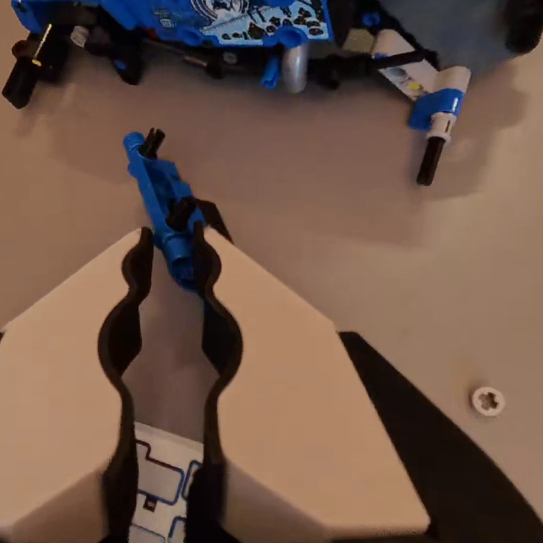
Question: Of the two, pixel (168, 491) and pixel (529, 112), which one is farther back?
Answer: pixel (529, 112)

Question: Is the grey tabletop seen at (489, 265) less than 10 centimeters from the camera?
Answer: No

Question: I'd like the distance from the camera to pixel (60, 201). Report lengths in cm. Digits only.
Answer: 19.1

